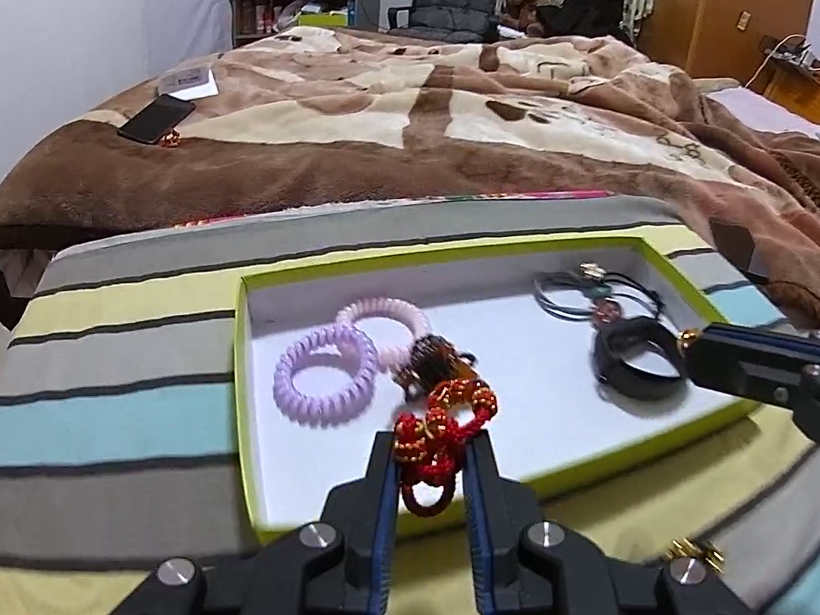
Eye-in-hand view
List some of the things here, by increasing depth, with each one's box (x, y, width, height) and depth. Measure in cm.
purple spiral hair tie: [273, 324, 107, 101]; 21.8 cm
green and white tray: [235, 231, 518, 308]; 22.4 cm
brown hair clip: [393, 335, 87, 66]; 22.4 cm
pink spiral hair tie: [336, 297, 95, 74]; 24.9 cm
black wristband: [592, 317, 93, 84]; 25.8 cm
black cord bracelet: [533, 272, 131, 49]; 30.7 cm
black smartphone: [118, 94, 78, 51]; 62.7 cm

